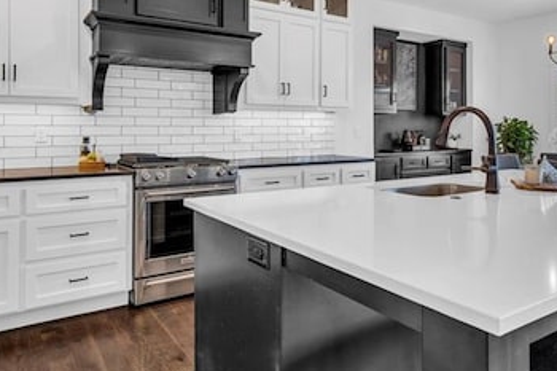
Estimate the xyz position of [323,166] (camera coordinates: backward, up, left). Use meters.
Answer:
(-4.03, 0.18, -0.39)

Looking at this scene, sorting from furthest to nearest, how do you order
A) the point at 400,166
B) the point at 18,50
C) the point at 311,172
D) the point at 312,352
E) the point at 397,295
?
1. the point at 400,166
2. the point at 311,172
3. the point at 18,50
4. the point at 312,352
5. the point at 397,295

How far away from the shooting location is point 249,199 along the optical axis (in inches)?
70.7

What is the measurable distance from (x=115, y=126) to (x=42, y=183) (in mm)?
905

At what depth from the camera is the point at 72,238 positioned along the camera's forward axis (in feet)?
9.33

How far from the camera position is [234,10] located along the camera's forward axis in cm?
351

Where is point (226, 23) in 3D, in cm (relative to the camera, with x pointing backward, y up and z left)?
(-347, 128, 41)

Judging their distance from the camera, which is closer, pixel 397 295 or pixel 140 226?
pixel 397 295

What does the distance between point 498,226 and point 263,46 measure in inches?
117

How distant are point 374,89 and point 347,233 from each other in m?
4.32

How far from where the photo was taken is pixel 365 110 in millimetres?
5103

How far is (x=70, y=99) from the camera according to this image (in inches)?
119

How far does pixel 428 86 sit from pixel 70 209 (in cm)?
486

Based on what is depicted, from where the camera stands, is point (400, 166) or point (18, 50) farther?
point (400, 166)

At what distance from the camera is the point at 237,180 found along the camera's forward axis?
3521 millimetres

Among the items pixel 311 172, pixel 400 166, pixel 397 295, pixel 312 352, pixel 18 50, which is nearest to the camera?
pixel 397 295

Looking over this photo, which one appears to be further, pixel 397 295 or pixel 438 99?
pixel 438 99

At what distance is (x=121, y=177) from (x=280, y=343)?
2.02m

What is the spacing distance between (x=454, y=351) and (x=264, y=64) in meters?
3.41

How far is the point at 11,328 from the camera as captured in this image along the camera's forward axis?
2.77 meters

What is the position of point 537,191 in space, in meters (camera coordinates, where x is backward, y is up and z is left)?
(-2.16, -0.02, -1.18)

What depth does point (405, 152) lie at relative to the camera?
558 cm

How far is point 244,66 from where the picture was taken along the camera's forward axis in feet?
11.7
